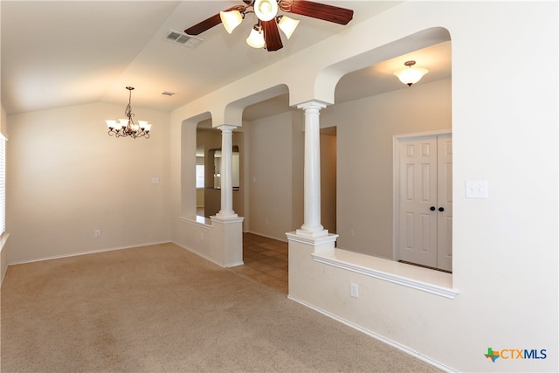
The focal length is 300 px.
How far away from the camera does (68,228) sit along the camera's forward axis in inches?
199

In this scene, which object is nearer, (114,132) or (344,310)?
(344,310)

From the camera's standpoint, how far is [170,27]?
2588mm

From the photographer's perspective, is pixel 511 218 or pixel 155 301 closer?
pixel 511 218

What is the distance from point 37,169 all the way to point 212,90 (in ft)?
9.92

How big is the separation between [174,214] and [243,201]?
1738 millimetres

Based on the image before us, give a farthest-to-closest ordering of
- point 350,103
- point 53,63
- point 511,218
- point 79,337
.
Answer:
point 350,103, point 53,63, point 79,337, point 511,218

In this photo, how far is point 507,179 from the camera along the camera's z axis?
1796 millimetres

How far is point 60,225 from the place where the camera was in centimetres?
498

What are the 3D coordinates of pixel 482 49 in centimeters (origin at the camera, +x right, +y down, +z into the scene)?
(126, -85, 189)

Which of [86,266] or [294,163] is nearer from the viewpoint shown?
[86,266]

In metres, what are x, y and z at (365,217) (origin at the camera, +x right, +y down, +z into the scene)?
(1.42, 0.50, 5.00)

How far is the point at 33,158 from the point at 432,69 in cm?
581

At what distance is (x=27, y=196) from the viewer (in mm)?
4656

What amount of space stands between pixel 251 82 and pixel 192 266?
2724mm

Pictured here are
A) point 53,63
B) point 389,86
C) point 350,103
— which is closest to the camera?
point 53,63

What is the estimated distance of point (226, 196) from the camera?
4570 millimetres

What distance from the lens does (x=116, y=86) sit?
4305 mm

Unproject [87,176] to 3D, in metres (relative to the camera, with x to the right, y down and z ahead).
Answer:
(-3.29, -0.18, 5.20)

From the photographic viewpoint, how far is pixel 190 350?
2.30 metres

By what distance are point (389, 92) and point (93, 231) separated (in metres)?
5.43

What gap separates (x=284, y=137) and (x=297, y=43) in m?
3.33

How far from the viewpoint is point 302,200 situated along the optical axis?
624cm
